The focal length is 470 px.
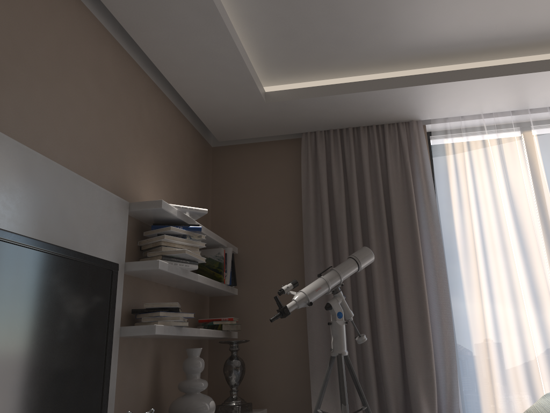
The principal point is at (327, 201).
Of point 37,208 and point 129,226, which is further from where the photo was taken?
point 129,226

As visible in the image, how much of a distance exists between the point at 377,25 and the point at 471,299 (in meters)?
1.99

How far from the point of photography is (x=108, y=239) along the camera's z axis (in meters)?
2.33

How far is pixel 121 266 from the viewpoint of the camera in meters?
2.43

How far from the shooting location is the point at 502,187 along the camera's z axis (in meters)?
3.68

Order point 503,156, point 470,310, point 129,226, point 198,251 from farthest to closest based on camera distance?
point 503,156
point 470,310
point 198,251
point 129,226

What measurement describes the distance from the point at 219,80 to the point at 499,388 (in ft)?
9.28

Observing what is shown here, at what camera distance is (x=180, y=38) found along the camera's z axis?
269 cm

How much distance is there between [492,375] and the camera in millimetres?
3285

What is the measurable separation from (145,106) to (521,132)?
2.78m

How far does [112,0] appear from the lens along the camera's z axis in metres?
2.37

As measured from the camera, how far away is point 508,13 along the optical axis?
2907mm

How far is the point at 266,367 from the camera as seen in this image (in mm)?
3513

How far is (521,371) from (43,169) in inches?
122

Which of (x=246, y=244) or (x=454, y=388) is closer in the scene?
(x=454, y=388)

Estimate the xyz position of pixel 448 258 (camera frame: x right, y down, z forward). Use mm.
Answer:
(905, 420, 3513)

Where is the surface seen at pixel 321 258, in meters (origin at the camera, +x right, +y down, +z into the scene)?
(-0.04, 0.43, 3.62)

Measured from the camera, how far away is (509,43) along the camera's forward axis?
10.5ft

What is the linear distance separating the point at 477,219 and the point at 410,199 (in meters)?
0.54

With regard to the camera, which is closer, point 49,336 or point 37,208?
point 49,336

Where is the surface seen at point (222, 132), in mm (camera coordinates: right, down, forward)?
(-851, -566, 3837)

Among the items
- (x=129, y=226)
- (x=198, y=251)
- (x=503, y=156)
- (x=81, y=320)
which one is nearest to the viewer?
(x=81, y=320)

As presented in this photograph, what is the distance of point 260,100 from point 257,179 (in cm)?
79
